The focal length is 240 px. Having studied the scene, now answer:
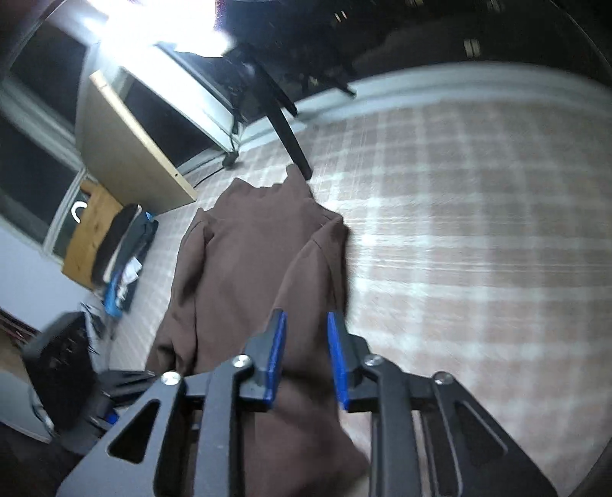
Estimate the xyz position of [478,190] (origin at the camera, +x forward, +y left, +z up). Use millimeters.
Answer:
(150, -141, 51)

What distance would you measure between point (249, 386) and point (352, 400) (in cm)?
3.3

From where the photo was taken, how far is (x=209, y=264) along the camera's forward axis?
262 mm

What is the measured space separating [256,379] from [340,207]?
186mm

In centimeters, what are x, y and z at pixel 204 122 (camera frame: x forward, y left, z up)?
(42.0, 21.7, 27.9)

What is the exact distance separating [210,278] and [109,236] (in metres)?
0.61

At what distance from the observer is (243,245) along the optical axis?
24.5 centimetres

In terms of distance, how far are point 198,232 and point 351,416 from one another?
0.891 ft

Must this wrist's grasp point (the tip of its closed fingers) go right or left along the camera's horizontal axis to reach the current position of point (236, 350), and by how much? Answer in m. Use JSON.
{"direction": "left", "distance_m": 0.063}

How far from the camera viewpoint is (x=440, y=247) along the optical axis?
0.15m

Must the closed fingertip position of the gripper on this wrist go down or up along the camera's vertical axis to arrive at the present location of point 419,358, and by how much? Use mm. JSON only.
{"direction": "down", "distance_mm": 29}

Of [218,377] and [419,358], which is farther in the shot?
[419,358]

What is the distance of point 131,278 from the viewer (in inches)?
20.04

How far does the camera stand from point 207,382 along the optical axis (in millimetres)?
64

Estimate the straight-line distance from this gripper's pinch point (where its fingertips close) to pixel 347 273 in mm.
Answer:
69

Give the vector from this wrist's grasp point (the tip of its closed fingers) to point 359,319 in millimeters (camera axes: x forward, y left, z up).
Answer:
(31, -37, -11)

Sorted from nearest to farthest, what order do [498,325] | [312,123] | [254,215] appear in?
[498,325]
[254,215]
[312,123]

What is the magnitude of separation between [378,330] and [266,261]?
0.12 meters

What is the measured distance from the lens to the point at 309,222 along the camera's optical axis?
0.713 feet

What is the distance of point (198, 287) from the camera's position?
253mm

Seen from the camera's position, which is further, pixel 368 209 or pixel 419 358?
pixel 368 209

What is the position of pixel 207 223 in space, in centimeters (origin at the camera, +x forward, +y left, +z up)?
(29.6, 13.1, 3.9)

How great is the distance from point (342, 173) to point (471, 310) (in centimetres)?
19.1

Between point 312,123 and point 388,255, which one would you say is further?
point 312,123

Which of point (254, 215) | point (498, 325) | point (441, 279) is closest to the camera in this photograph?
point (498, 325)

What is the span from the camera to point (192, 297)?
0.25m

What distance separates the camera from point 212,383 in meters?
0.06
